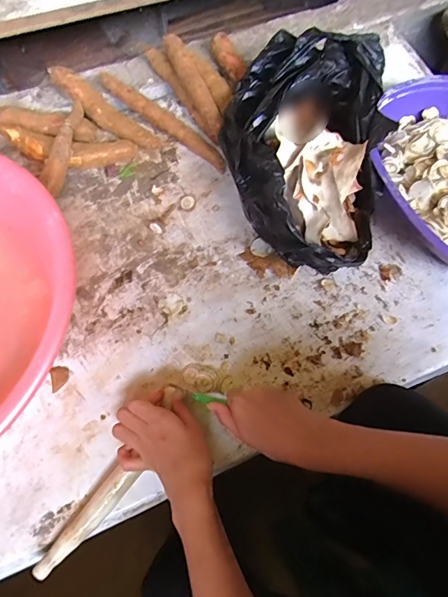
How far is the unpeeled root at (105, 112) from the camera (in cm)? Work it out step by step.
Opposite edges: (48, 68), (151, 149)
True size ≈ 19.5 cm
Apparent size = √((151 − 48)² + (149 − 68)²) = 131 px
Focal length ≈ 420 px
Depth = focal length × true size ÷ apparent size = 420 × 19.5 ÷ 131 = 62.5 cm
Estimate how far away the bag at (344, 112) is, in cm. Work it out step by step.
Opposite edges: (318, 27), (318, 272)
True size ≈ 31.9 cm
Apparent size = 272 − 27 = 245 px
Depth = focal length × true size ÷ apparent size = 420 × 31.9 ÷ 245 = 54.7 cm
